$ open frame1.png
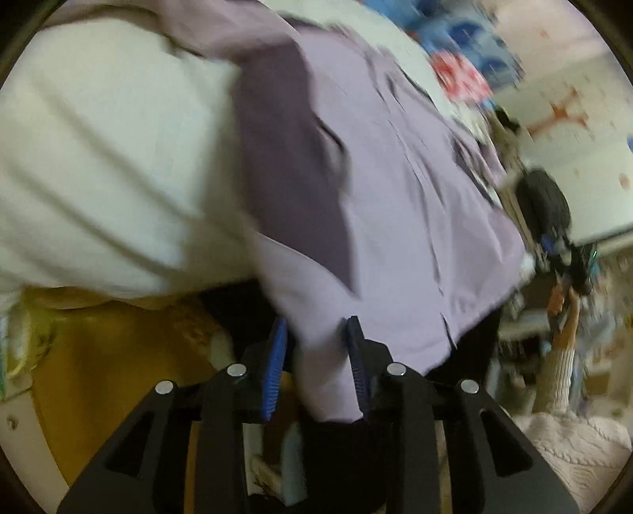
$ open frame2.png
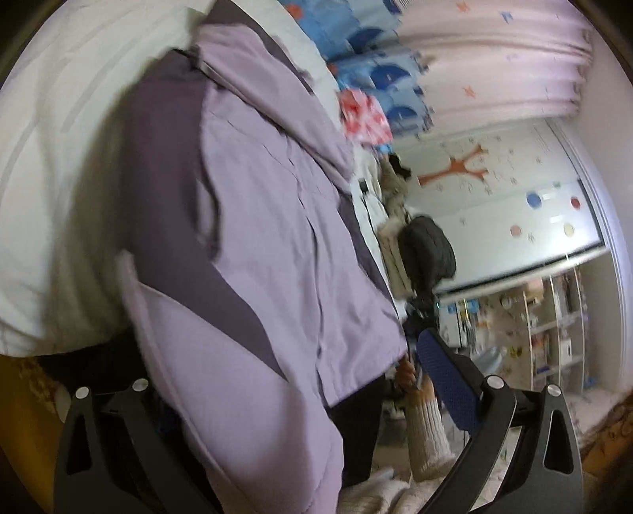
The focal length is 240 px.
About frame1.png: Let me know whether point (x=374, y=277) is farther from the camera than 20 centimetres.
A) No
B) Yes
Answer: A
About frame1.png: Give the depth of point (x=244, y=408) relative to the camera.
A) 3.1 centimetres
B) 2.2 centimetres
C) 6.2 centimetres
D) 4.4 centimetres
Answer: C
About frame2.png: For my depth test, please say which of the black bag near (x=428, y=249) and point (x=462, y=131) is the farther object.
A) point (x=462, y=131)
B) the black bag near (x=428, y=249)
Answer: A
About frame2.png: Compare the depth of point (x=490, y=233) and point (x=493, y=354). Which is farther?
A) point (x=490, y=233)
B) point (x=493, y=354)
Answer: A
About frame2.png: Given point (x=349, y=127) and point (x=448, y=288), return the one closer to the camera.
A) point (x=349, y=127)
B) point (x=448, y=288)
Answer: A
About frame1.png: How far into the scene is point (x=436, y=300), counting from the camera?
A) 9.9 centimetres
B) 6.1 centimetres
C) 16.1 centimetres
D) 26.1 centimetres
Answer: C
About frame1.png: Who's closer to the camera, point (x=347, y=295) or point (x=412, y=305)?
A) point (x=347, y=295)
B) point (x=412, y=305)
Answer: A
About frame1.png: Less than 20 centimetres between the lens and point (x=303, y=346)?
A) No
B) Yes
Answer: B
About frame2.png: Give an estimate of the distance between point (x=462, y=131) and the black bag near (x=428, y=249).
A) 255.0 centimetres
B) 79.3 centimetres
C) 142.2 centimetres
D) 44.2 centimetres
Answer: C
